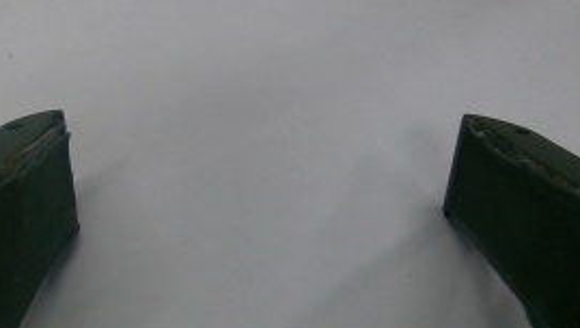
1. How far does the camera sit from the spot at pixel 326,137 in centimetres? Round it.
12
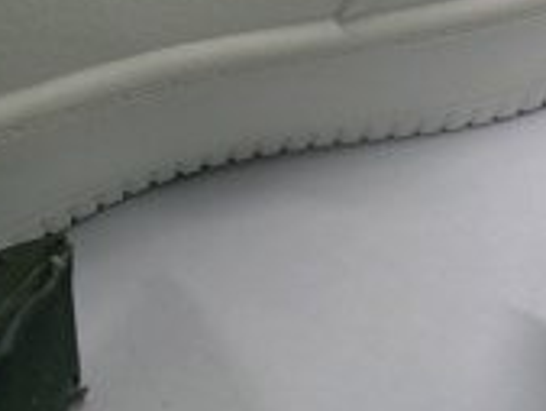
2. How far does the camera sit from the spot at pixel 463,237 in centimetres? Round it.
12
